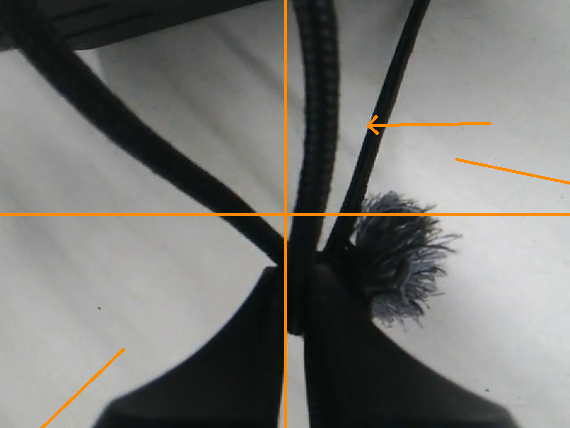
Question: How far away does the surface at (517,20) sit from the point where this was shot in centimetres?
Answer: Approx. 22.9 cm

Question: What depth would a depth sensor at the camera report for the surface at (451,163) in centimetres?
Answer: Approx. 23.4 cm

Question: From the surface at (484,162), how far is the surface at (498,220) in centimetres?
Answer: Approx. 3.1 cm

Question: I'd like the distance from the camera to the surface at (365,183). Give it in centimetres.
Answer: Approx. 23.3 cm

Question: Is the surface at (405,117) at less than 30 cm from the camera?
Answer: Yes

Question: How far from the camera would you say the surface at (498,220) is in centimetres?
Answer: Approx. 22.7 cm

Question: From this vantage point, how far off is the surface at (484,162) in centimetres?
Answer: Approx. 23.0 cm

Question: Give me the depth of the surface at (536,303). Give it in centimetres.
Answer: Approx. 22.0 cm

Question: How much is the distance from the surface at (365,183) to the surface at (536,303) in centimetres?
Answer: Approx. 10.3 cm

